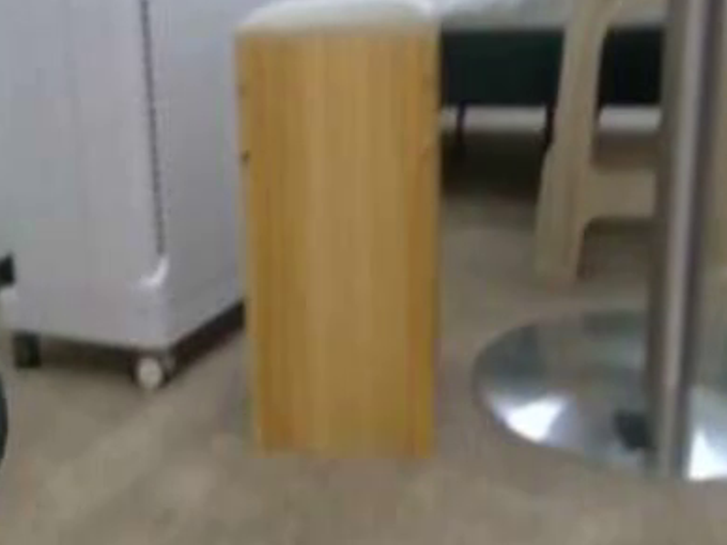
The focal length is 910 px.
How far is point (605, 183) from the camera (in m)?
1.731
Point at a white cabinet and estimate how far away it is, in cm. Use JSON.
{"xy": [130, 19], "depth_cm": 125.0}
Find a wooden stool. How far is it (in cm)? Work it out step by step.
Pixel: (339, 215)
Edges: (245, 226), (438, 223)
Apparent size = √((438 - 245)² + (226 - 223)²) = 193 px
Real size ≈ 23.7 cm
Depth = focal length × real size / apparent size = 910 × 23.7 / 193 = 111.7 cm
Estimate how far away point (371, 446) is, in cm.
116.3
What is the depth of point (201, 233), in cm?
143.9
